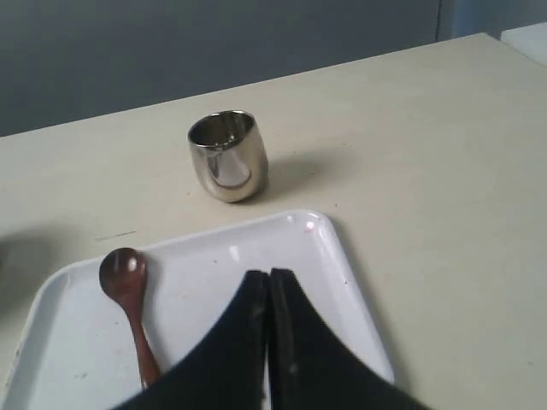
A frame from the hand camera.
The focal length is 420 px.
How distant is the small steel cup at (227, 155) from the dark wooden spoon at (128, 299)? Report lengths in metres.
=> 0.146 m
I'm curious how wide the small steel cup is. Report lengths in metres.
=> 0.070 m
